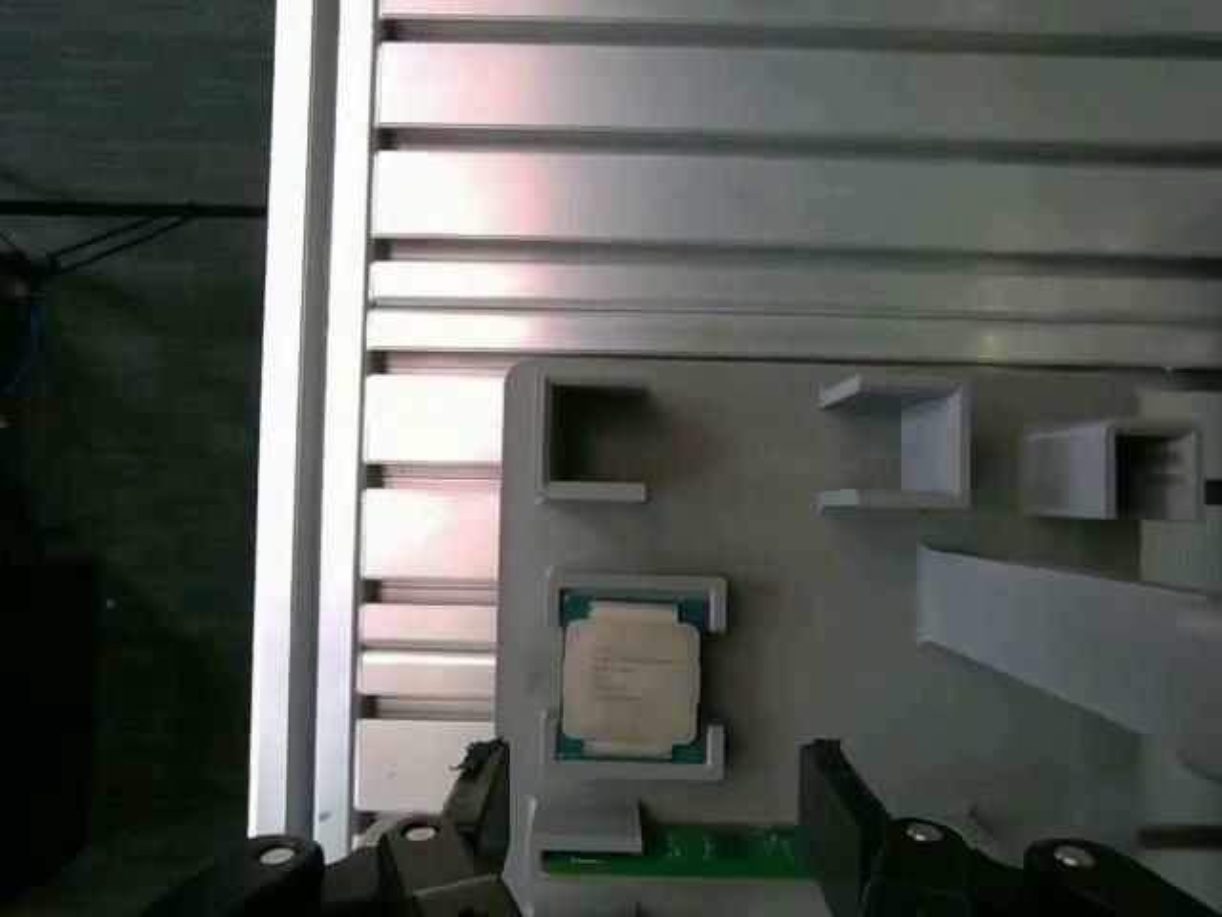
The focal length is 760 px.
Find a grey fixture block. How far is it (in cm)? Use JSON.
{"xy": [1135, 467], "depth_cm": 23.3}
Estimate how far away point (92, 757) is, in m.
1.079
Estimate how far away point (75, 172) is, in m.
1.138
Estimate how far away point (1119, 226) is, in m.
0.264
